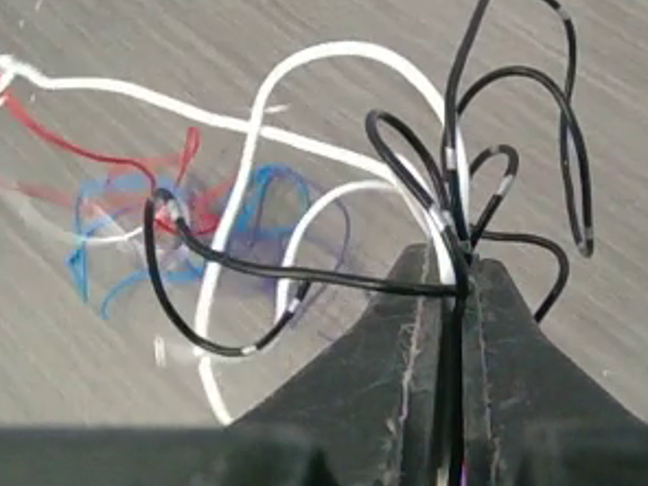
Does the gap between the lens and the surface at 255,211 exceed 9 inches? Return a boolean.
True

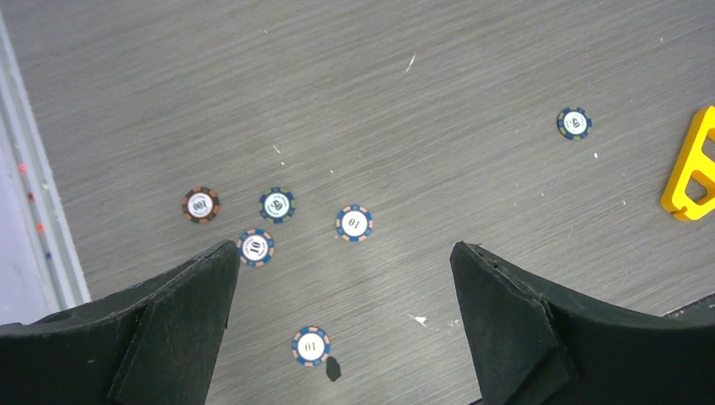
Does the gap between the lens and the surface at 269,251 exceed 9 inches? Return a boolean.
True

